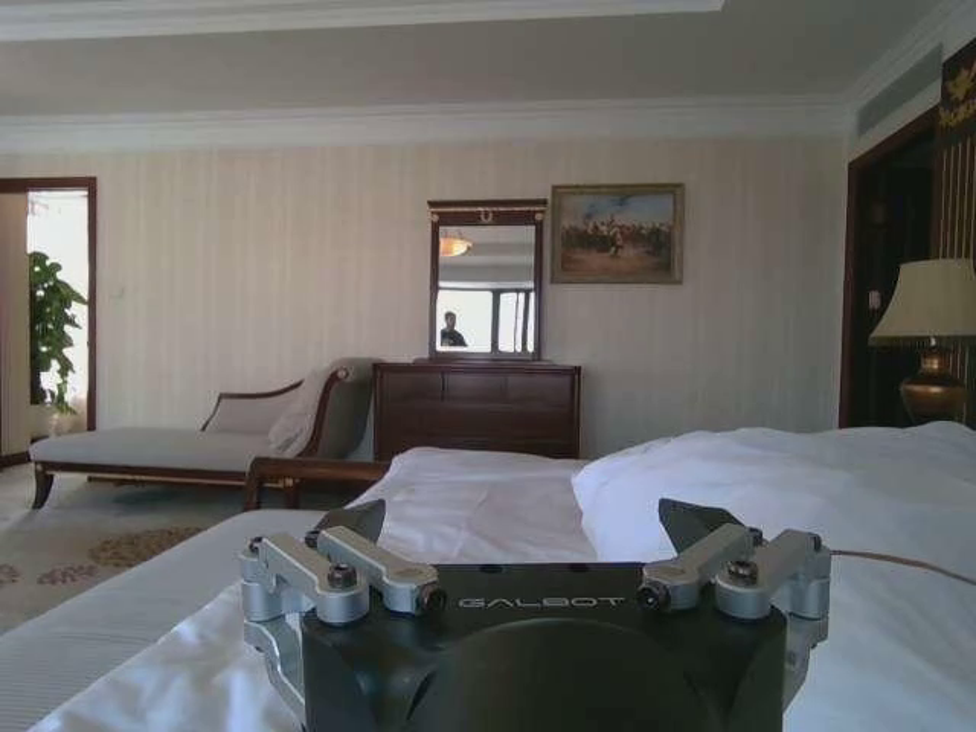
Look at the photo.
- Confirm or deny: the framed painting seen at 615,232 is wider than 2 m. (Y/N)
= N
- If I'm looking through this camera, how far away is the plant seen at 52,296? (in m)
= 4.7
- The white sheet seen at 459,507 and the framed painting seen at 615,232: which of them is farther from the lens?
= framed painting
